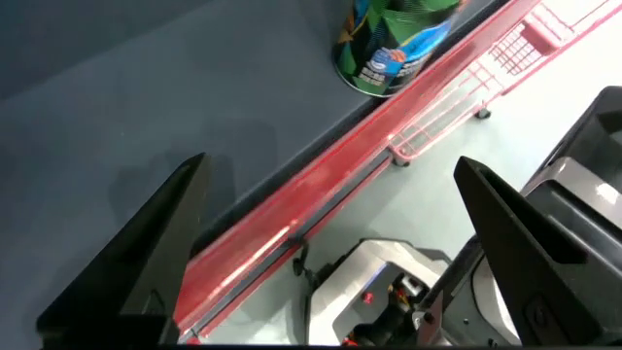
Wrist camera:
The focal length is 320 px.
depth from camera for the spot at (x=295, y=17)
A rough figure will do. From the lens, the spot at (x=295, y=17) is about 10 in away.
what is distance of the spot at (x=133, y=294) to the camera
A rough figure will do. The distance from the camera to the spot at (x=133, y=294) is 3 in.
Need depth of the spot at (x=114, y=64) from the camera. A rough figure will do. The spot at (x=114, y=64) is at a depth of 8 in.
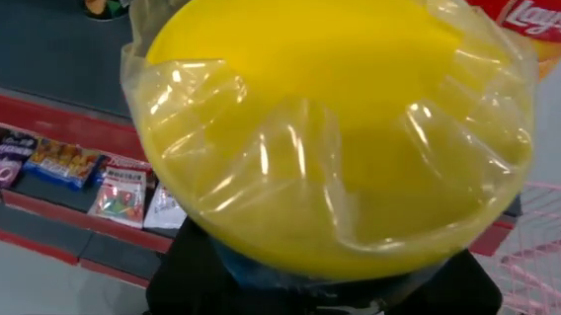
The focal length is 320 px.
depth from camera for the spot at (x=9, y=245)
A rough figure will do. From the lens, the spot at (x=9, y=245) is about 44 in away.
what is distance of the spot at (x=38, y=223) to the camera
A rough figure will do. The distance from the camera to the spot at (x=38, y=223) is 44 in.
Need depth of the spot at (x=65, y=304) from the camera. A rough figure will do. The spot at (x=65, y=304) is at a depth of 41 in.
